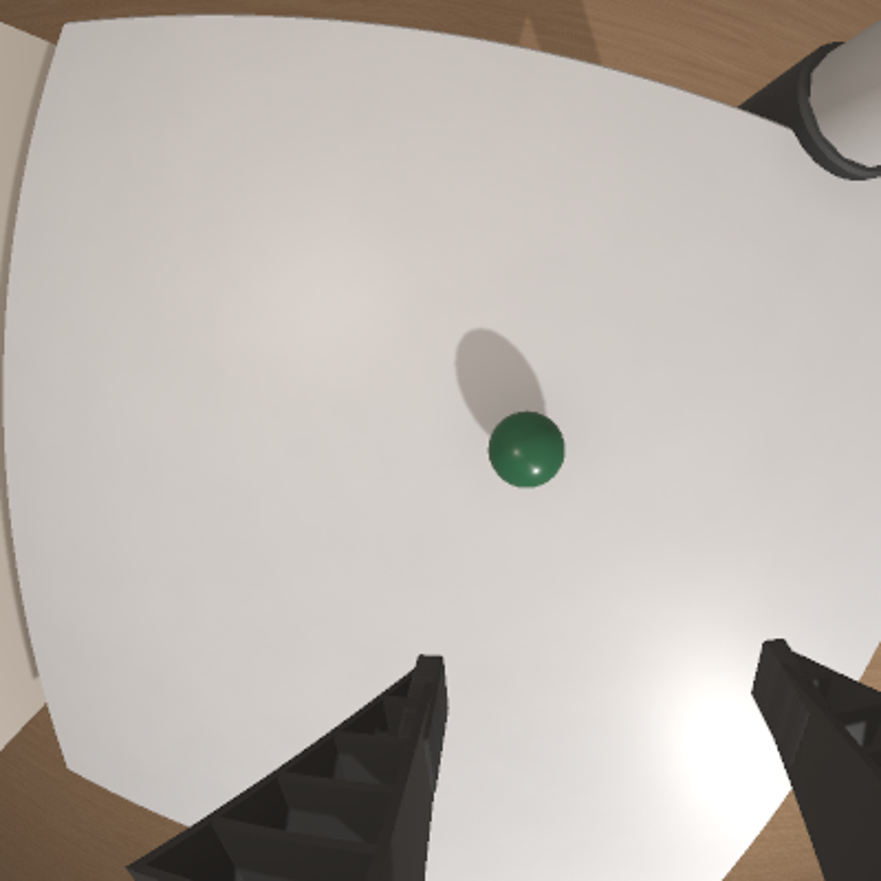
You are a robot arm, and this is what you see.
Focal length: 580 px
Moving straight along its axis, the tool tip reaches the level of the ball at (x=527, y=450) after 19.3 cm.
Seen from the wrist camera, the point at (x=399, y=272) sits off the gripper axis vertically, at 8.3 cm up.
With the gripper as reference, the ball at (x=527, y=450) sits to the left.
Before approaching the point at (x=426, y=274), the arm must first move 7.2 cm to the left and 8.2 cm up.
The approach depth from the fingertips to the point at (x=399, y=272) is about 23.5 cm.
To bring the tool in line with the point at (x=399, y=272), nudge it left.
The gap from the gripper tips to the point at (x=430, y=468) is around 24.8 cm.
